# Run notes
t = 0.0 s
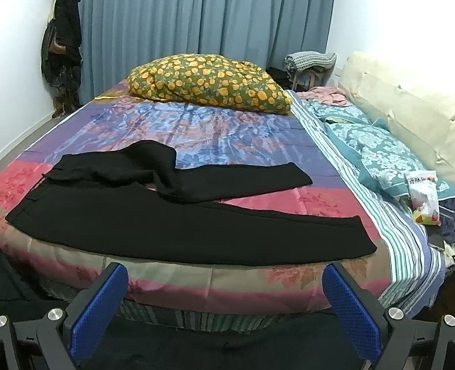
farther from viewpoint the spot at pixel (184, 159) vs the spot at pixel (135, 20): the spot at pixel (135, 20)
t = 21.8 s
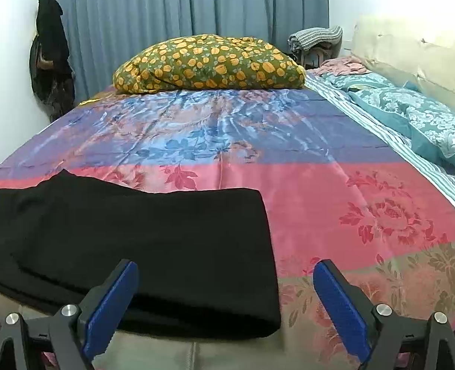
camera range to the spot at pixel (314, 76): 1311 mm
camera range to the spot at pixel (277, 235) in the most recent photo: 261 mm
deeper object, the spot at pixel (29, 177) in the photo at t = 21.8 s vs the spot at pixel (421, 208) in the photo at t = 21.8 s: the spot at pixel (29, 177) in the photo at t = 21.8 s
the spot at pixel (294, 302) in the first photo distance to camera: 408 mm
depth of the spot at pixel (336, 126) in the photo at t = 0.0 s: 1105 mm
